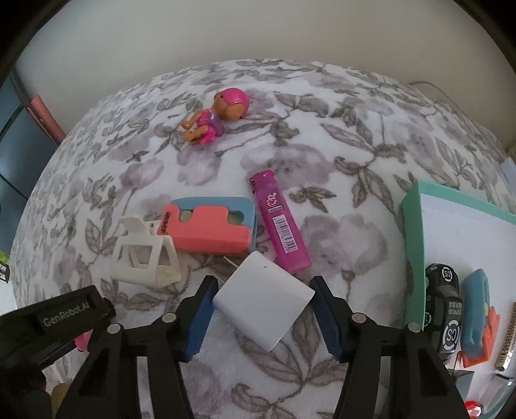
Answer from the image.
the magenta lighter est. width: 0.8 inches
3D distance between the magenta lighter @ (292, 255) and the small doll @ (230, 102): 6.4 inches
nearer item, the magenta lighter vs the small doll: The magenta lighter
